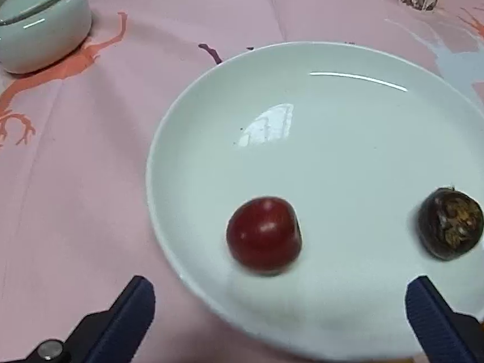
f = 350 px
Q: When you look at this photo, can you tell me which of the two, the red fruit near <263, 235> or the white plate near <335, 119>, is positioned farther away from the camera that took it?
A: The white plate.
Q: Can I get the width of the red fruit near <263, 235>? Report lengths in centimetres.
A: 3.9 cm.
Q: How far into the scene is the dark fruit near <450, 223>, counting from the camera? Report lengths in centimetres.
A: 18.7 cm.
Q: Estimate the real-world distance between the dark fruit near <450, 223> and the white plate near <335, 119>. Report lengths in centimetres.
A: 12.6 cm.
